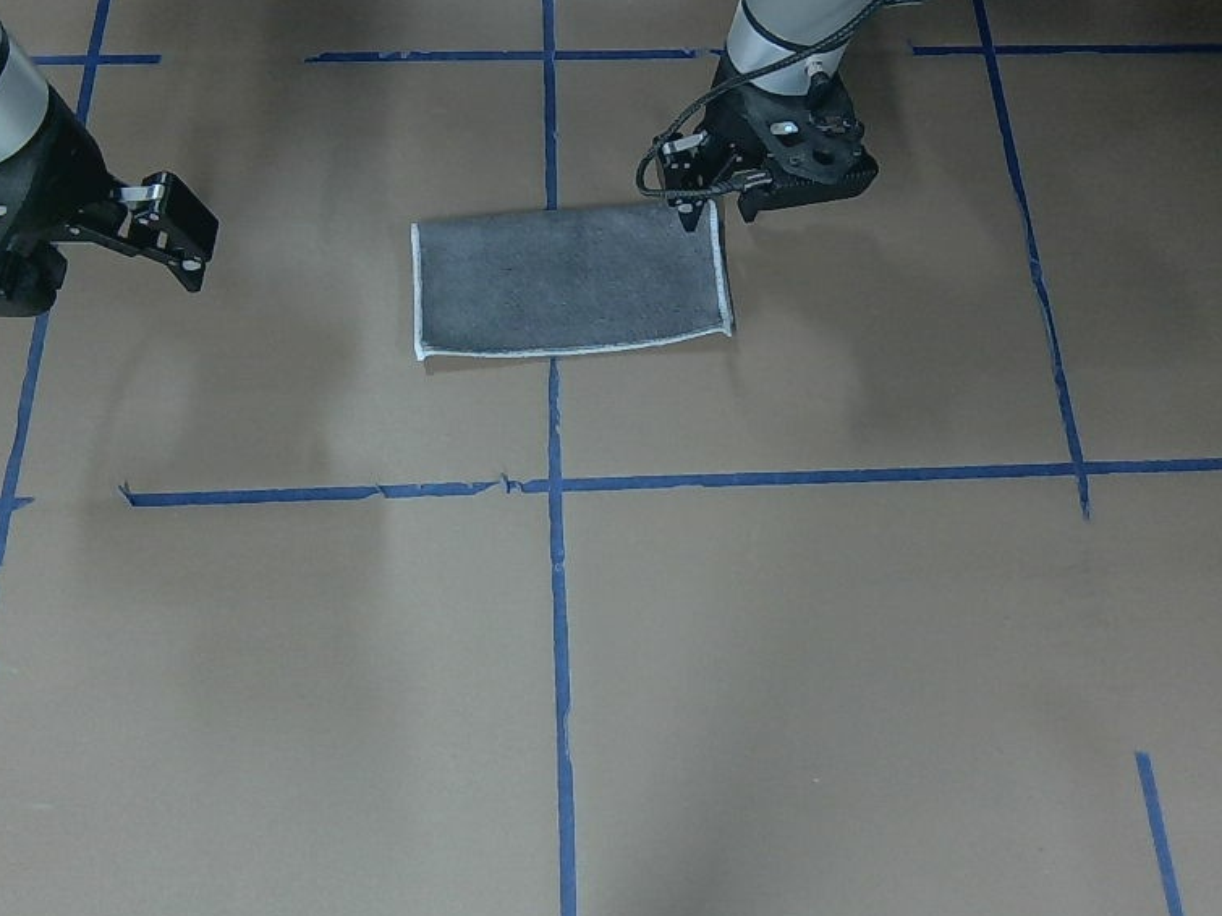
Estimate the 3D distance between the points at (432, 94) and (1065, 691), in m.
0.691
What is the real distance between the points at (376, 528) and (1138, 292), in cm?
64.0
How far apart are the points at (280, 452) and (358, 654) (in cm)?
16.6
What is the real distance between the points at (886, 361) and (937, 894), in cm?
38.0
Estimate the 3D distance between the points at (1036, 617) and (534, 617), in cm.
36.3
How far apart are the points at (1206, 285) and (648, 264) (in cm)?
46.4
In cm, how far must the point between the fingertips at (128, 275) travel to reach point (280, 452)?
18.2
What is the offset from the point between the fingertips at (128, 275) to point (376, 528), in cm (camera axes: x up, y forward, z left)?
-17.7, 9.3, -13.8
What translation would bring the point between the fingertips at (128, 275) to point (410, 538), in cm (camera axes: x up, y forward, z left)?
-18.4, 9.2, -16.3
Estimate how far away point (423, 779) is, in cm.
74.7
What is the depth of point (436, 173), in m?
0.940
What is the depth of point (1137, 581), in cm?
82.1
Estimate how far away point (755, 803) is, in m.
0.750
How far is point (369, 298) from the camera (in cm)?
88.9
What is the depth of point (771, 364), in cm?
88.0
